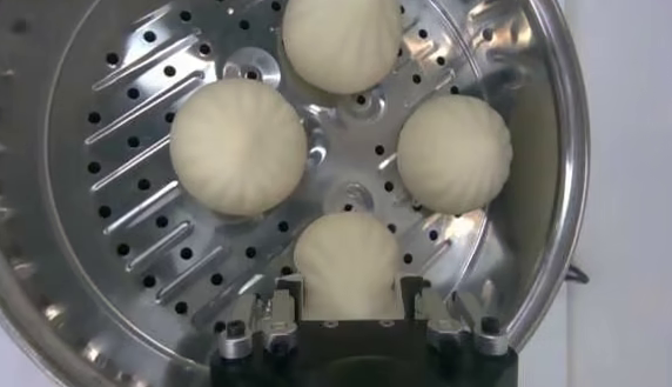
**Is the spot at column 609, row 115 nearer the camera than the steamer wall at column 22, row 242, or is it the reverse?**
The steamer wall at column 22, row 242

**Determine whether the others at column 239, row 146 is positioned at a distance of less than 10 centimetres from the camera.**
No

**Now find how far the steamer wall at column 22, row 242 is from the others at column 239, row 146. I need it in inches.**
4.4 inches

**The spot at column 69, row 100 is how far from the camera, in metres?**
0.210 metres

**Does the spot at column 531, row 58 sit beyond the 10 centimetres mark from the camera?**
Yes

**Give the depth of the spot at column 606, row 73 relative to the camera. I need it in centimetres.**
45.8 centimetres

